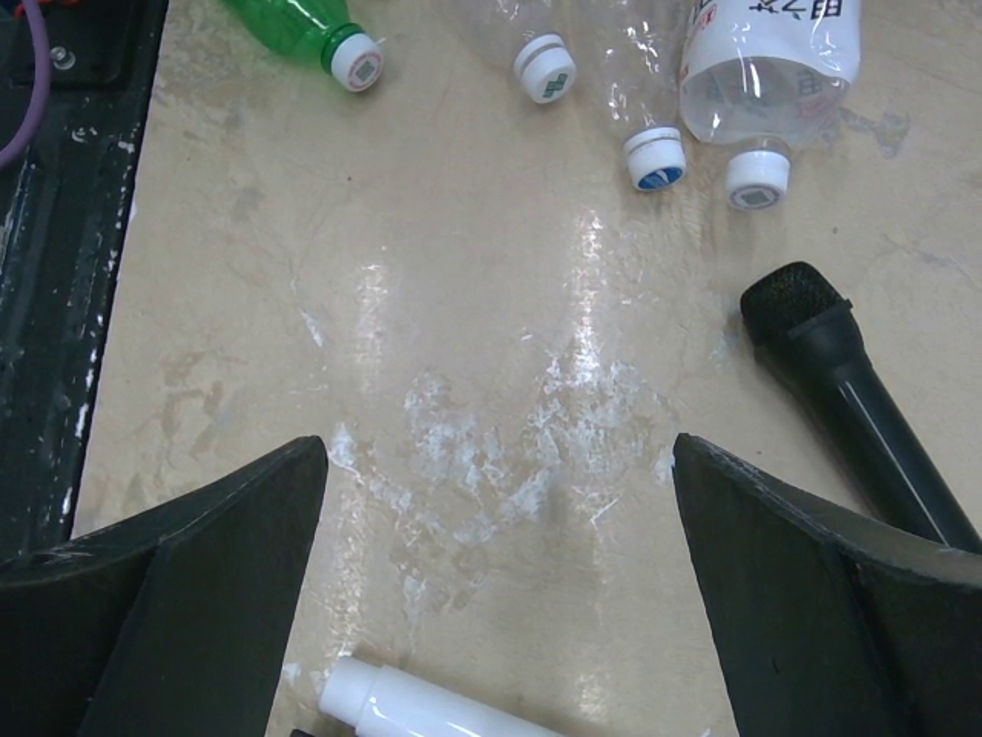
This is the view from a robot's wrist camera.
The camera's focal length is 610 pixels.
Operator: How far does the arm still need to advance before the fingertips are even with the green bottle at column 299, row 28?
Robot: 11.4 in
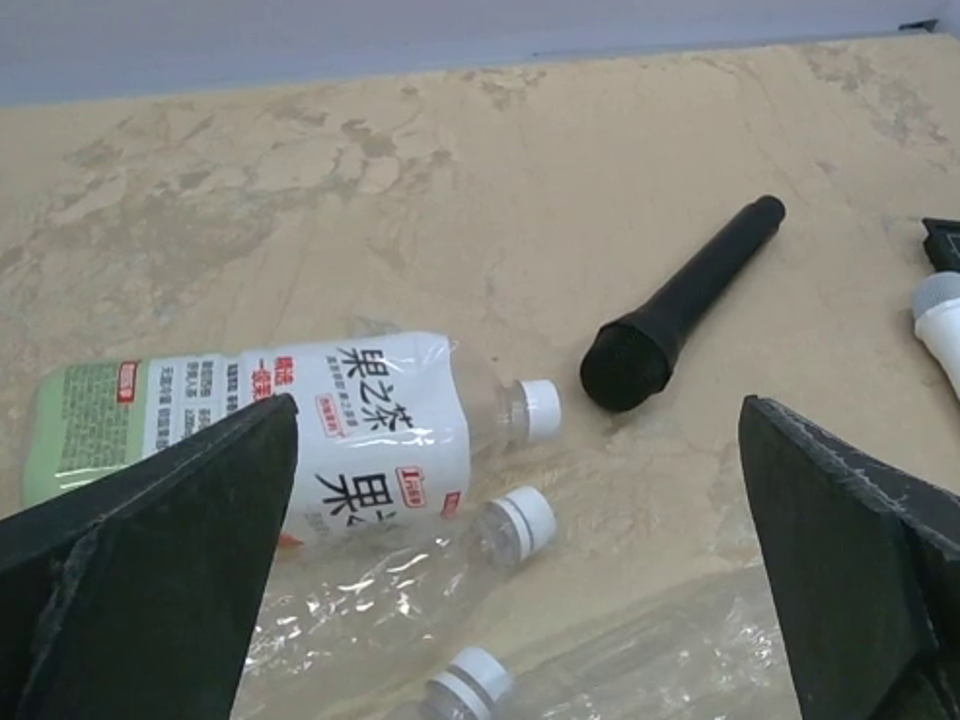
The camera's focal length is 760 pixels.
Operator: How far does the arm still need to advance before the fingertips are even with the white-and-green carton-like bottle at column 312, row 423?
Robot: 3.5 in
